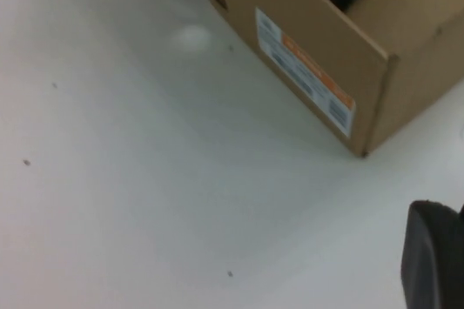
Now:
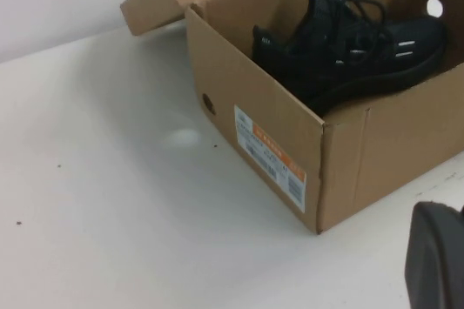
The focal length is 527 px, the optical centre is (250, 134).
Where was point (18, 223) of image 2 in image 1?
[26, 162]
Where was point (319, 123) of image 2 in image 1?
[383, 56]
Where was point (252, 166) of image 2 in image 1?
[278, 74]
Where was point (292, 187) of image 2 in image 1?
[335, 111]
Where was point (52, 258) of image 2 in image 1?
[72, 201]
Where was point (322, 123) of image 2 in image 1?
[386, 56]
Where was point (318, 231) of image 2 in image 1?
[363, 154]
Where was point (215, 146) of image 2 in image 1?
[230, 48]
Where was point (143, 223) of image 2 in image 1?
[164, 151]
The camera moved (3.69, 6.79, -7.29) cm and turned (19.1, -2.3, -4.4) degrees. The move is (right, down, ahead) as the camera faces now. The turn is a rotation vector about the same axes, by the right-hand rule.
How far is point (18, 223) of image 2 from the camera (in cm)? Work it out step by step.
Match in image 1: (26, 162)
Lens distortion: small
With the camera's turn undone = (26, 162) rotated by (-19.1, 2.3, 4.4) degrees = (27, 328)
Shift in y = 328 - 223 = 105 px
Pixels from centre = 328 - 134 = 194 px
Depth = (focal length * move down - pixels from centre * move ahead) / shift = (527 * 6.79 - 194 * (-7.29)) / 105 = (3578.33 - (-1414.26)) / 105 = 4992.59 / 105 = 47.5 cm
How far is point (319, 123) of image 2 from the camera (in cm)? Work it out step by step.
Match in image 1: (383, 56)
Lens distortion: small
With the camera's turn undone = (383, 56) rotated by (-19.1, 2.3, 4.4) degrees = (406, 245)
Shift in y = 245 - 123 = 122 px
Pixels from centre = 245 - 134 = 111 px
Depth = (focal length * move down - pixels from centre * move ahead) / shift = (527 * 6.79 - 111 * (-7.29)) / 122 = (3578.33 - (-809.19)) / 122 = 4387.52 / 122 = 36.0 cm
